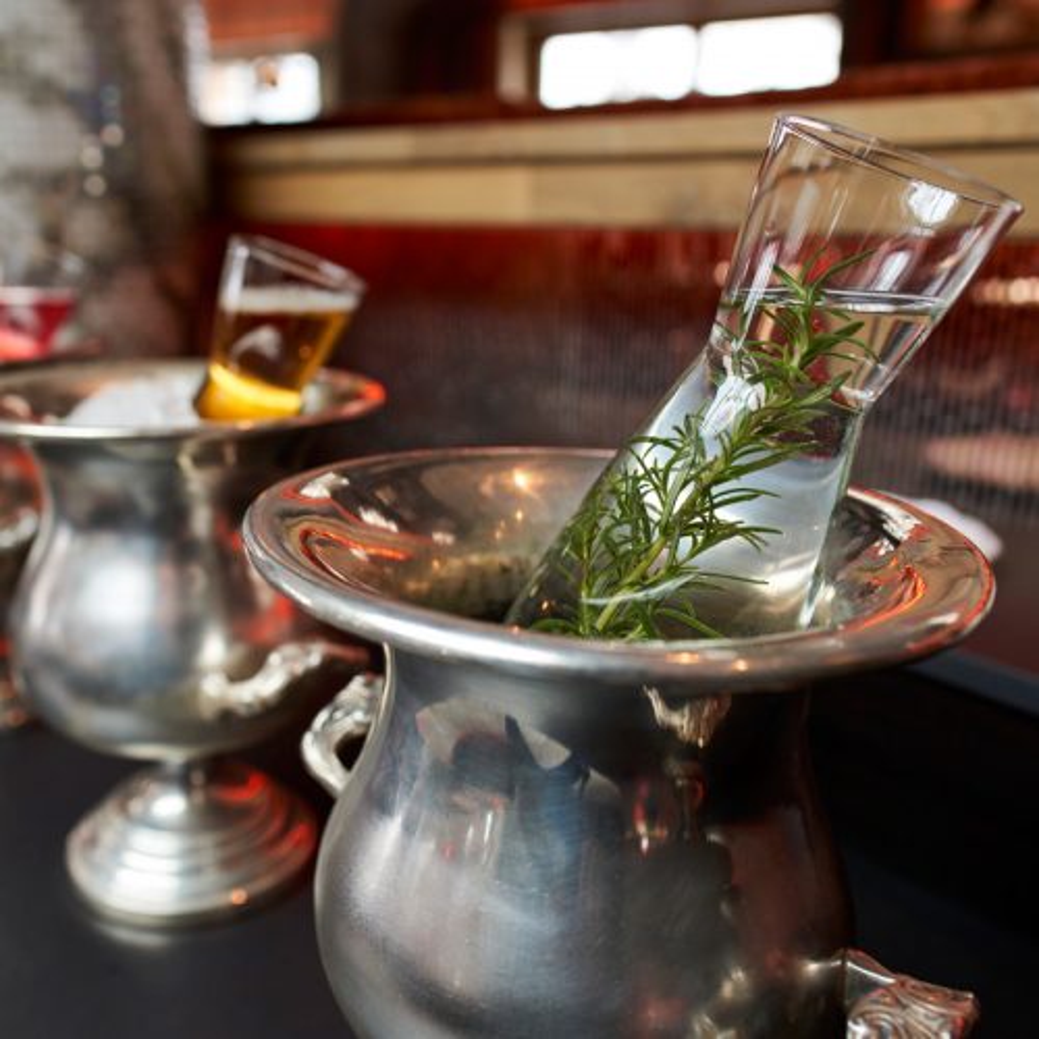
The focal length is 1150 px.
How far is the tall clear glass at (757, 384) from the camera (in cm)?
49.9
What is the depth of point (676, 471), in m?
0.500
